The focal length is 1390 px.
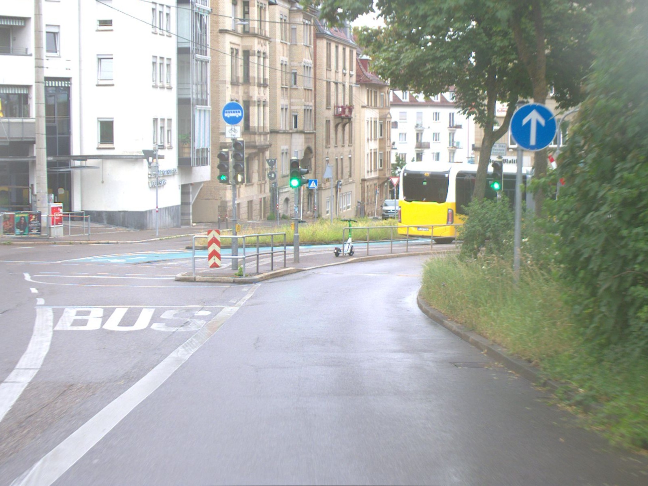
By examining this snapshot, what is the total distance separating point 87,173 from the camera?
71.1 metres

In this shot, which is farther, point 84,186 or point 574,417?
point 84,186

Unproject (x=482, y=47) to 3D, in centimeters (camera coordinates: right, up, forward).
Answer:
(313, 384, 2740)

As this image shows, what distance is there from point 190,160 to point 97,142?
6.72m

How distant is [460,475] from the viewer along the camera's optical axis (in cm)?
834

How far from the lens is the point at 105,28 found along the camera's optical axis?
7095cm

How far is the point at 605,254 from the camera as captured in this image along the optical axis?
12771 millimetres

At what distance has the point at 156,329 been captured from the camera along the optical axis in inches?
744

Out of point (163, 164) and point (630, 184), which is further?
point (163, 164)

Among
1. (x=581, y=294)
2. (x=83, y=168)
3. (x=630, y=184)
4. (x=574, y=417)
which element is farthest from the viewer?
(x=83, y=168)

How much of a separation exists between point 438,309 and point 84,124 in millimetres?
51029

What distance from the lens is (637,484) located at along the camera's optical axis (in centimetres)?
812

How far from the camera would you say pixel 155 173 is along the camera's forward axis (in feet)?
233

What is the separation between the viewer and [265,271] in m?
32.6

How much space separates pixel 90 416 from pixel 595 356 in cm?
473

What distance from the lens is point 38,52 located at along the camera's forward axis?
68.1 m

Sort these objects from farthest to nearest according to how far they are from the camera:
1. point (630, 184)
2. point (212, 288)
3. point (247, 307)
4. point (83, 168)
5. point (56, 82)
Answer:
point (83, 168) > point (56, 82) > point (212, 288) > point (247, 307) > point (630, 184)

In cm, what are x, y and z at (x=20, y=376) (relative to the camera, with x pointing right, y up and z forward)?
(-293, -128, 1338)

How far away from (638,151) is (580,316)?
2168mm

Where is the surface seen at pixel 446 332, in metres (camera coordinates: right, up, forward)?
(1.68, -1.22, 19.04)

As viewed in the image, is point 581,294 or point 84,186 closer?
point 581,294

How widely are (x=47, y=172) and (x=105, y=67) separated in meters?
6.59

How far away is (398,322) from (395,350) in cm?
407
